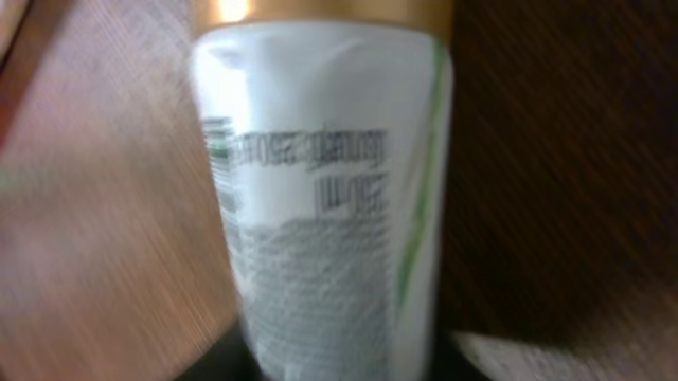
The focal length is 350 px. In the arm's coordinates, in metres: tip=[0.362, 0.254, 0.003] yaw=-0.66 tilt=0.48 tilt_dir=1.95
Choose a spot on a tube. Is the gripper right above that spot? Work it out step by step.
Tube: pixel (321, 73)
Where the gripper would land: (353, 293)
Offset right in the image: about 0.010 m, ignoring height (the point only appears left of the landing spot because of the viewpoint)
Offset up in the image: about 0.060 m
Image right, in the arm's axes = (cos(yaw), sin(yaw)) = (cos(-0.66), sin(-0.66)) = (0.790, -0.613)
Image up, in the arm's axes = (-sin(yaw), cos(yaw)) = (0.613, 0.790)
Move = offset right * image right + offset up * image up = 0.010 * (0.790, -0.613) + 0.060 * (0.613, 0.790) = (0.045, 0.041) m
Target = tip + move = (0.362, 0.254) + (0.045, 0.041) = (0.407, 0.295) m
Distance to move = sqrt(0.045^2 + 0.041^2) = 0.061 m
Lined up (within 0.02 m)? 0.061 >= 0.02, so no
